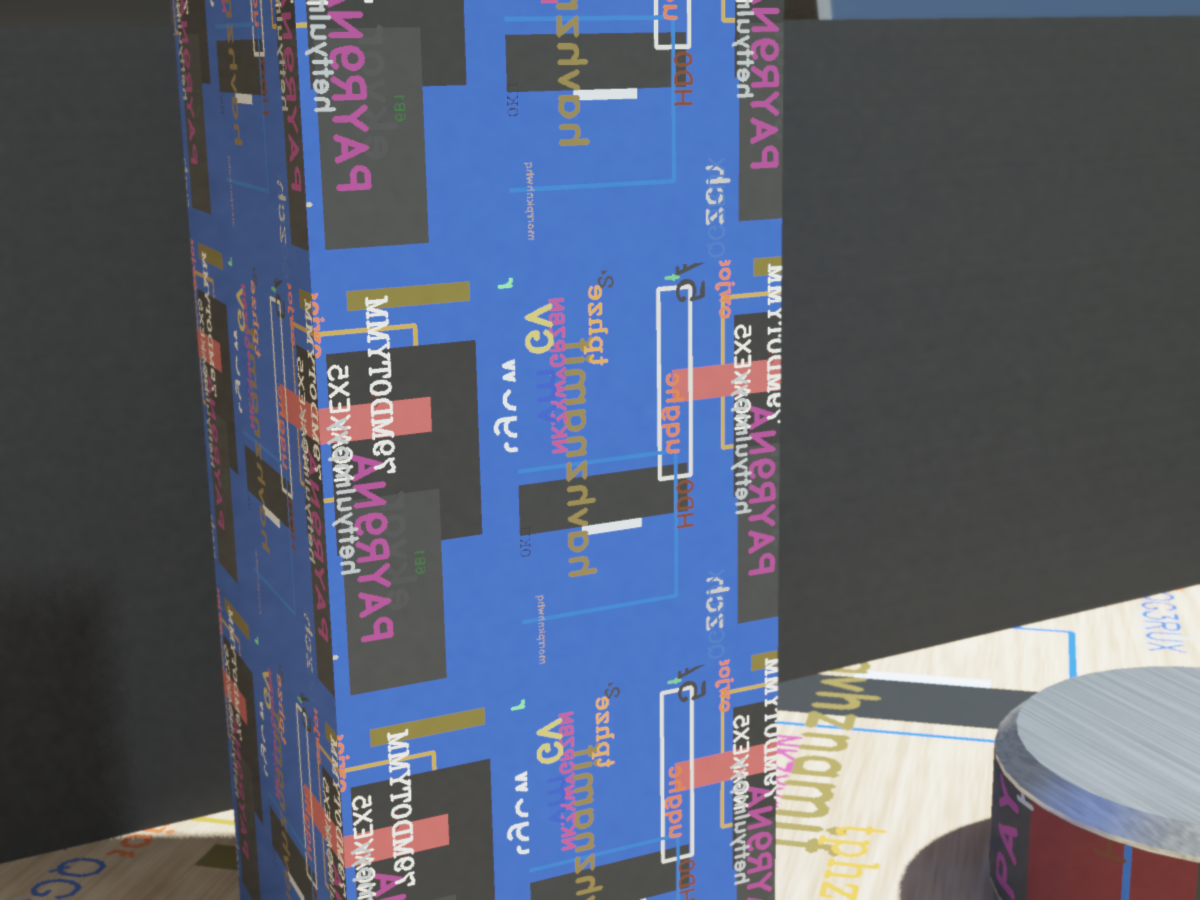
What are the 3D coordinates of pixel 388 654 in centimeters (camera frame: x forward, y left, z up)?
(24.3, 3.1, -3.0)

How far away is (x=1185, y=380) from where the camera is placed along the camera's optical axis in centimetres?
49.0

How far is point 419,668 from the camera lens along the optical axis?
24.6 cm

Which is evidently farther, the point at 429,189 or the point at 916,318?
the point at 916,318

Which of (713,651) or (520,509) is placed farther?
(713,651)

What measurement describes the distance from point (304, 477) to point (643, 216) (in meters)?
0.06

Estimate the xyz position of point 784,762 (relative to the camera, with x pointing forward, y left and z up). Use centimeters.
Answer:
(39.1, -4.3, -7.4)

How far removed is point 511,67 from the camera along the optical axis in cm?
23.3

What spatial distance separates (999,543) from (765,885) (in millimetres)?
208

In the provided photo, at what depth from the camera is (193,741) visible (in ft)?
1.19

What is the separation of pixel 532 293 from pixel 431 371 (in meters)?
0.02

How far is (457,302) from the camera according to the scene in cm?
23.7

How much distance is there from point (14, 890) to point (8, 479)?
0.08 metres

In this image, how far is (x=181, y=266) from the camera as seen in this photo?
341 mm

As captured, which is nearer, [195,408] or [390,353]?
[390,353]

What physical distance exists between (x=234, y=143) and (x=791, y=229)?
0.613 feet

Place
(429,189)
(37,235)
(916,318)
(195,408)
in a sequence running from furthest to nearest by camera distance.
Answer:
(916,318)
(195,408)
(37,235)
(429,189)

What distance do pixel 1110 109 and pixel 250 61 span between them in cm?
28.8

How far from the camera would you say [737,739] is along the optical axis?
0.899 feet

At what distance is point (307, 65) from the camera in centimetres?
22.0

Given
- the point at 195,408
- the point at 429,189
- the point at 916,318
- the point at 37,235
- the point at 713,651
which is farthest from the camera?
the point at 916,318

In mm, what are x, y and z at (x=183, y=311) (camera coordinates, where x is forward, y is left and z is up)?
(344, 86, 29)

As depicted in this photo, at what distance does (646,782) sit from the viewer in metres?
0.27
